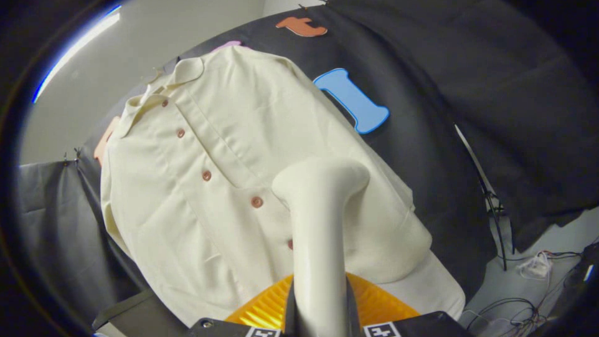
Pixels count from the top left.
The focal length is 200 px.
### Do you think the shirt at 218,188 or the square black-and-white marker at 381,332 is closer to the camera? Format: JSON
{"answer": "square black-and-white marker"}

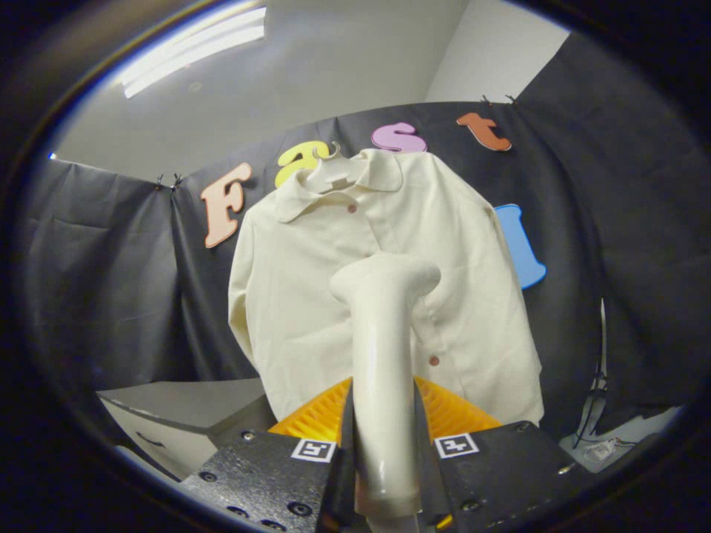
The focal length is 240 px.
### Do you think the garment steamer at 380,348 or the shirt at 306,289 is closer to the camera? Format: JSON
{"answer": "garment steamer"}

